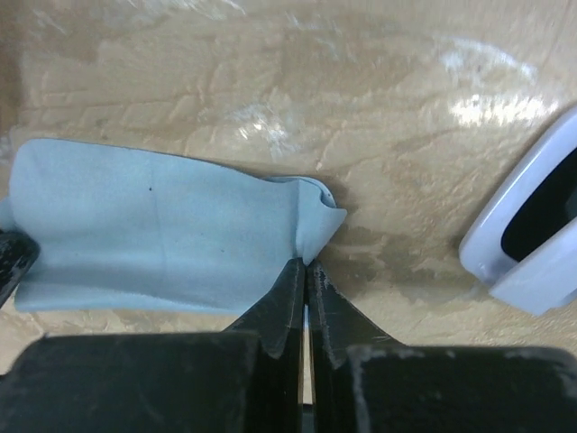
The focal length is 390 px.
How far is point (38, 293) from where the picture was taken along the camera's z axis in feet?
0.55

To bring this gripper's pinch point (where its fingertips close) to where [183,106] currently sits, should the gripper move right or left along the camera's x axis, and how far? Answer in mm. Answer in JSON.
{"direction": "left", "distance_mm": 41}

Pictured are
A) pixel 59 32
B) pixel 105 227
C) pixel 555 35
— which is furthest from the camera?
pixel 105 227

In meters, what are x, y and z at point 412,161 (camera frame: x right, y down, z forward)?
(0.040, -0.017, 0.123)

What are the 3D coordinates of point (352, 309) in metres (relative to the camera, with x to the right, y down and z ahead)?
(0.016, 0.023, 0.094)

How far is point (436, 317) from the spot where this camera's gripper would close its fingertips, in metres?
0.06

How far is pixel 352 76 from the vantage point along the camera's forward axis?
11.4 cm

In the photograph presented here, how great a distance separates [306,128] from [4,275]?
125mm

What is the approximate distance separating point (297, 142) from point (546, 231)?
8.4 cm

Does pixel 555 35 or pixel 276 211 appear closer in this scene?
pixel 555 35

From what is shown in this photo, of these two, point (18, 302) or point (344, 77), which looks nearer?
point (344, 77)

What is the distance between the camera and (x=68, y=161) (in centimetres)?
14.9

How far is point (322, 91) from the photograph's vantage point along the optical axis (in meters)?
0.12

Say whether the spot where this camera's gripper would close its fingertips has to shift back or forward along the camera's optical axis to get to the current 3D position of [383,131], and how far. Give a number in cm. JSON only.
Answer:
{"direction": "back", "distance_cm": 2.7}

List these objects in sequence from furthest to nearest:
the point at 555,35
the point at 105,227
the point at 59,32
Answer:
1. the point at 105,227
2. the point at 59,32
3. the point at 555,35

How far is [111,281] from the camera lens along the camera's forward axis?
16.6 centimetres

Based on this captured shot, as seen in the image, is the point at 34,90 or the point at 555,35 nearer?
the point at 555,35

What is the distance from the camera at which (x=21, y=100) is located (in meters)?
0.14

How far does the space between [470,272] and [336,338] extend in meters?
0.09

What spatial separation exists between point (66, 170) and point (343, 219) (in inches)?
4.12

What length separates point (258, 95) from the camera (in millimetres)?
123

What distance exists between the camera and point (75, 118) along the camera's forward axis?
0.14 metres

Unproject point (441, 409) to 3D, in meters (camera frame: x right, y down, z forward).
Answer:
(0.012, 0.015, 0.030)

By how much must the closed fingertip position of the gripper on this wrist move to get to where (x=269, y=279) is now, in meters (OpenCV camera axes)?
(-0.014, -0.004, 0.006)

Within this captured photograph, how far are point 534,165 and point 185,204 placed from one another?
11.6cm

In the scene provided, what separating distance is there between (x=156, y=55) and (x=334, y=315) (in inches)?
3.74

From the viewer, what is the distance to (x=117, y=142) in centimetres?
14.2
